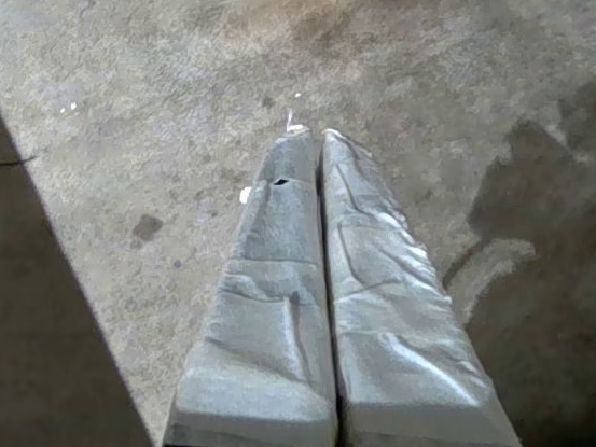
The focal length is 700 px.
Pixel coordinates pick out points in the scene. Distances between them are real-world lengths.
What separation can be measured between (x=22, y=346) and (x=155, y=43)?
0.881 feet

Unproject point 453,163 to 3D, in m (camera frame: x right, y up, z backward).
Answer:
(0.122, 0.049, -0.562)

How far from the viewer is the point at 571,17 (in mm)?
549

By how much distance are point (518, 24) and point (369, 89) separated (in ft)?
0.415

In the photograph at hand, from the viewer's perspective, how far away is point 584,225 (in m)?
0.567

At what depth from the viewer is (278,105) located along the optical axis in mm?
554

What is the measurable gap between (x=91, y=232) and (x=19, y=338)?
10.7 centimetres

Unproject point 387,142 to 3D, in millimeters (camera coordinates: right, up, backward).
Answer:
(69, 65, -556)

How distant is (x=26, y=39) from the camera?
1.739 feet

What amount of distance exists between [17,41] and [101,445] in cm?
33.5

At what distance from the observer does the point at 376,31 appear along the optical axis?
550mm

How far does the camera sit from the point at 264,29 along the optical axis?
1.779 ft

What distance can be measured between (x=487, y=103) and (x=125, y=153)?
0.948 feet

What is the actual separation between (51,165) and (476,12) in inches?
14.08

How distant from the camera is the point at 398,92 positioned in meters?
0.555

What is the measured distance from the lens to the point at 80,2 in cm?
52.8

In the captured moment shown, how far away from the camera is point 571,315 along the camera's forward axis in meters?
0.576

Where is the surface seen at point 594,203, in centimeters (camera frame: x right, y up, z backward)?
(23.2, 1.7, -56.5)
